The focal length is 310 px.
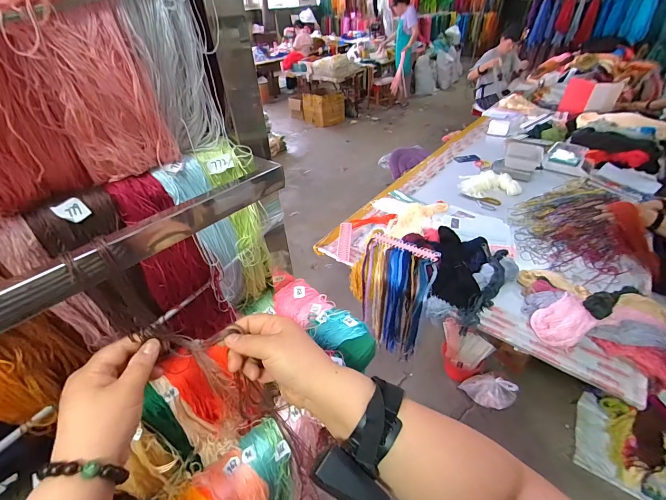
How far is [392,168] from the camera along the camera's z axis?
2642 millimetres

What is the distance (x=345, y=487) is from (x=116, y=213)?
0.35 meters

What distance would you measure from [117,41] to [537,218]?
71.88 inches

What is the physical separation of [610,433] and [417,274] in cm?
119.5

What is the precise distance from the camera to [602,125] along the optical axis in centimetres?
208.4

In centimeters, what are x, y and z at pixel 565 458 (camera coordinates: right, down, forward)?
(97.7, 87.6, 131.0)

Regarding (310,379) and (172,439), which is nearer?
(310,379)

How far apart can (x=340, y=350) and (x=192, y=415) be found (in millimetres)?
257

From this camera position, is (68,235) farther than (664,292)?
No

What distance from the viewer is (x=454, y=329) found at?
152.2 cm

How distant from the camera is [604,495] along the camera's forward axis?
1243mm

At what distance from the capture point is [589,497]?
1.24m

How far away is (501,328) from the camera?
1.09m

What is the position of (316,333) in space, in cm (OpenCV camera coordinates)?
(-2.8, 14.3, 53.2)

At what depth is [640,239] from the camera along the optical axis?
4.198 ft

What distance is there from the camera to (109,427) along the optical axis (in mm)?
263

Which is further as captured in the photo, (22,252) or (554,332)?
(554,332)

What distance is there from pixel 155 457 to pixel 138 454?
0.03 m

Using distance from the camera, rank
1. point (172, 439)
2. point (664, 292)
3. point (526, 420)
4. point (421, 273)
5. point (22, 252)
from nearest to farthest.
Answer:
point (22, 252) < point (172, 439) < point (421, 273) < point (526, 420) < point (664, 292)

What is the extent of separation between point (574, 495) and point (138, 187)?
1823mm

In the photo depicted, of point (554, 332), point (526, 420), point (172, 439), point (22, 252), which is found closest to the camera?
point (22, 252)

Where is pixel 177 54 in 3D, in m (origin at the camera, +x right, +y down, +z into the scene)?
(-0.163, -0.205, 0.326)

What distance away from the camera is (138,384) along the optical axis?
29.8 cm
